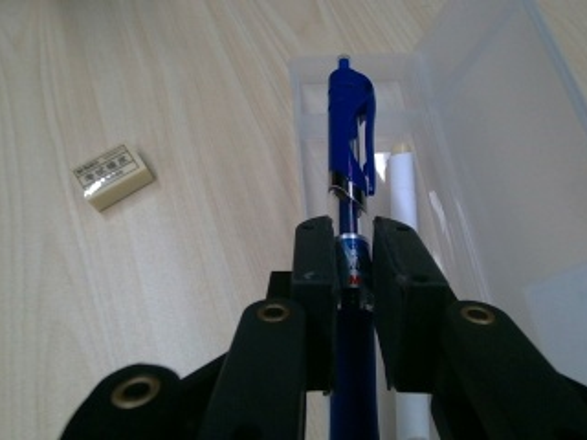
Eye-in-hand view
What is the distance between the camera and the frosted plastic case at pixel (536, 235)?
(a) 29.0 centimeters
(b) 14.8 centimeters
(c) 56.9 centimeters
(b)
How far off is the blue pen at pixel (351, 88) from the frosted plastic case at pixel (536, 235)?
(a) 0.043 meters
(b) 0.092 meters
(b)
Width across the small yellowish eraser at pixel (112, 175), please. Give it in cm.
2.9 centimeters
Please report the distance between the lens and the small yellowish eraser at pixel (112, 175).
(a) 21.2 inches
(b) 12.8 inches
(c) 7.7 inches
(c)
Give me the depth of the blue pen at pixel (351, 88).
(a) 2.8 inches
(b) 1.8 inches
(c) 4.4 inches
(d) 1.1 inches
(c)
